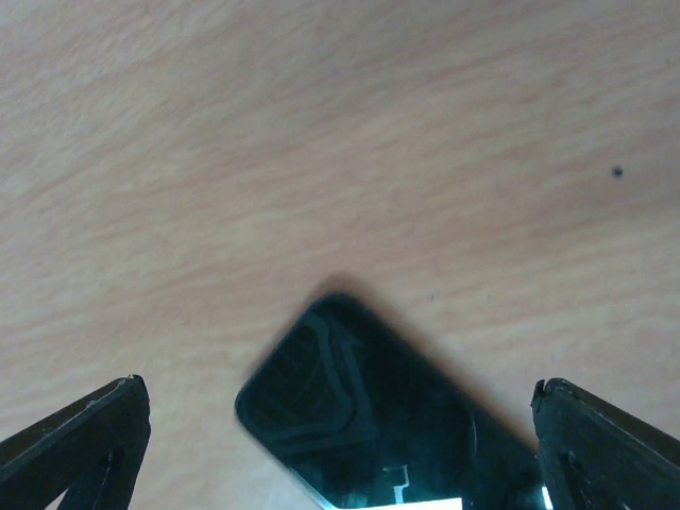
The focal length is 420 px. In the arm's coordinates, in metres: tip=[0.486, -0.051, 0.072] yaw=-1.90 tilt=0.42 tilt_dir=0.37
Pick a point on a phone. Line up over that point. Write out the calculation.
Phone: at (367, 415)
Where the gripper would land: (381, 330)
Error right in the picture: about -0.004 m
Error up in the picture: about -0.031 m
Picture right, in the arm's axes = (cos(yaw), sin(yaw)) = (cos(-1.90), sin(-1.90)) = (-0.323, -0.946)
Picture up, in the arm's axes = (-sin(yaw), cos(yaw)) = (0.946, -0.323)
Move = error right * picture right + error up * picture up = -0.004 * (-0.323, -0.946) + (-0.031) * (0.946, -0.323) = (-0.028, 0.014) m
Target = tip + move = (0.486, -0.051) + (-0.028, 0.014) = (0.458, -0.037) m
Distance to move = sqrt((-0.028)^2 + 0.014^2) = 0.031 m
Lined up already (within 0.02 m)? 0.031 >= 0.02, so no
